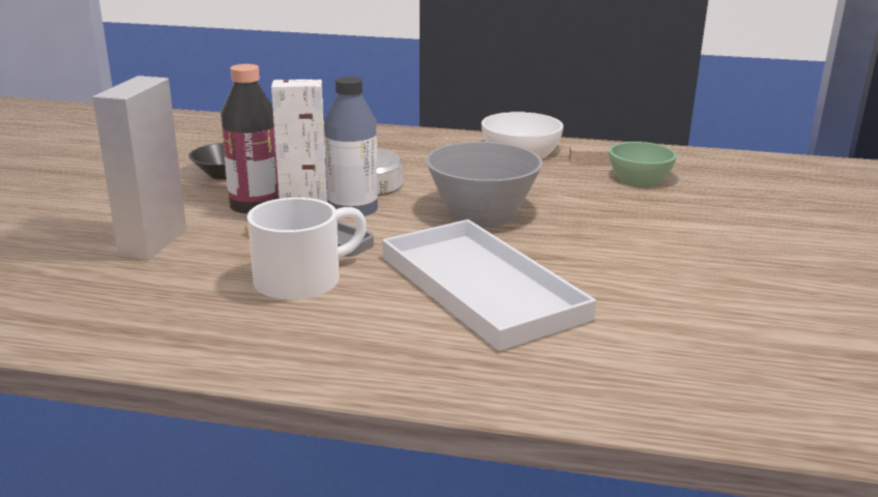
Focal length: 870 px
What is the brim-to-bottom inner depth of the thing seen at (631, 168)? 3 centimeters
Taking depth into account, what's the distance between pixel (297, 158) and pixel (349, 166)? 6 centimeters
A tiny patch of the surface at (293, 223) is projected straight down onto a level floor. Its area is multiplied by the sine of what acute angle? 0°
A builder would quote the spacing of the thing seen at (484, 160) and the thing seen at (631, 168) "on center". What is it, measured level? 24 centimeters
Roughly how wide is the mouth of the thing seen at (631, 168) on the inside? 8 centimeters
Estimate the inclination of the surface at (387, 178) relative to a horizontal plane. 90°
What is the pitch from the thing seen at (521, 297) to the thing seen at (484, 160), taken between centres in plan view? 18 centimeters
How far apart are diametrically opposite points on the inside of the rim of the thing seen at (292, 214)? 8 centimeters
